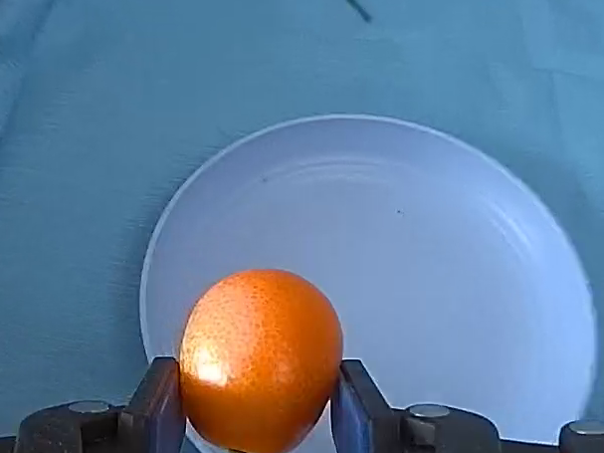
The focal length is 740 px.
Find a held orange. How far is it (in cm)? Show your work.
Pixel: (262, 363)
Edge pixels: (205, 291), (311, 431)
Apparent size = √((311 − 205)² + (431 − 291)²) = 176 px
Physical size ≈ 3.3 cm
Depth = focal length × physical size ÷ apparent size = 740 × 3.3 ÷ 176 = 13.9 cm
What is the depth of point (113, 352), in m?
0.30
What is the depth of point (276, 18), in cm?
42.2
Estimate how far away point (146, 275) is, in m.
0.29
